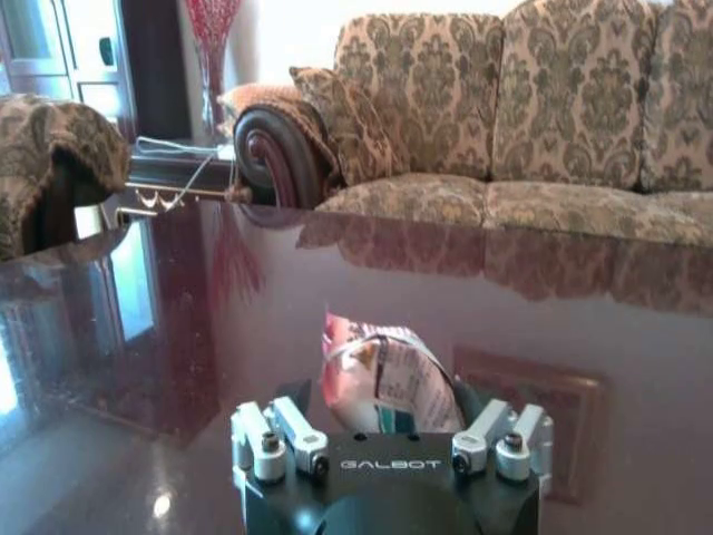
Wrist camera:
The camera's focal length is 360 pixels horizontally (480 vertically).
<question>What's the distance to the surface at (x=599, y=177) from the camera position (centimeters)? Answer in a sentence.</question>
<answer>The camera is separated from the surface at (x=599, y=177) by 136.7 centimeters.</answer>
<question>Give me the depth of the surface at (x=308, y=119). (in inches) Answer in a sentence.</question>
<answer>The camera is separated from the surface at (x=308, y=119) by 49.9 inches.</answer>
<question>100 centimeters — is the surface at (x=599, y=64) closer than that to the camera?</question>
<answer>No.</answer>
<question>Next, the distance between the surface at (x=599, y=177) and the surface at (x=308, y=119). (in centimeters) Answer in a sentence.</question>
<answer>The 3D distance between the surface at (x=599, y=177) and the surface at (x=308, y=119) comes to 110.6 centimeters.</answer>
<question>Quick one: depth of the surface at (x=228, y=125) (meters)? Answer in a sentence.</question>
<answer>From the lens, the surface at (x=228, y=125) is about 1.814 meters away.</answer>
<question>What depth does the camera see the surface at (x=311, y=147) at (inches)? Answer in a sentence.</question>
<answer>Relative to the camera, the surface at (x=311, y=147) sits at a depth of 48.7 inches.</answer>
